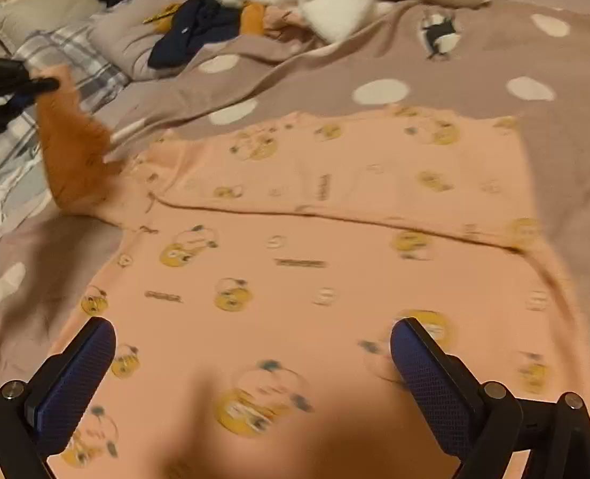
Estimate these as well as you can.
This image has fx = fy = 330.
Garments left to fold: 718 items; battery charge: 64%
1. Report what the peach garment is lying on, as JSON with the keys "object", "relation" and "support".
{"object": "peach garment", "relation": "on", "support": "dotted cover"}
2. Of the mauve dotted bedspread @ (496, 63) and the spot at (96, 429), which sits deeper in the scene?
The mauve dotted bedspread @ (496, 63)
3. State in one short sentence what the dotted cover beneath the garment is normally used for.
It is normally used to cover a bed.
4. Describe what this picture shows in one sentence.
A peach garment with yellow cartoon prints is spread out on a dotted cover, with dark gripper fingers at the lower edges and another gripper holding a sleeve at the upper left.
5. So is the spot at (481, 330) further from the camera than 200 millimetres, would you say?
No
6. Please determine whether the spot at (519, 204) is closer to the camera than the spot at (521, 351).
No
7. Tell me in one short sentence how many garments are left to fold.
There are 718 items left to fold.
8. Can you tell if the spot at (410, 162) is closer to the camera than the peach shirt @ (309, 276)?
No
